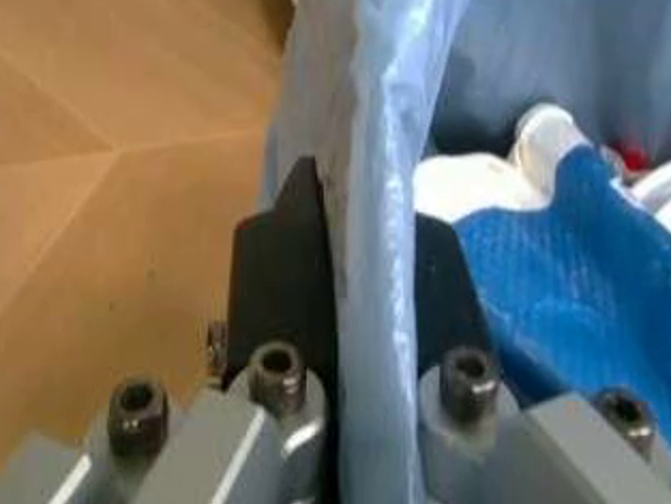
Question: i need the depth for the point at (65, 297)
Answer: About 19.6 in

Question: Of the point at (18, 249) and the point at (271, 5), which has the smaller depth?
Answer: The point at (18, 249)

Question: I want to know how far the point at (123, 166) is from the camera.
Answer: About 21.5 in

Question: the depth at the point at (20, 104)?
Answer: About 21.8 in

Question: In the actual world, the point at (65, 297) is how far from the point at (91, 279)?
Answer: About 0.8 in

Question: Checking: how far is the point at (140, 318) from my camera right now?
Answer: About 19.7 in

Question: the depth at the point at (91, 279)?
Answer: About 19.9 in

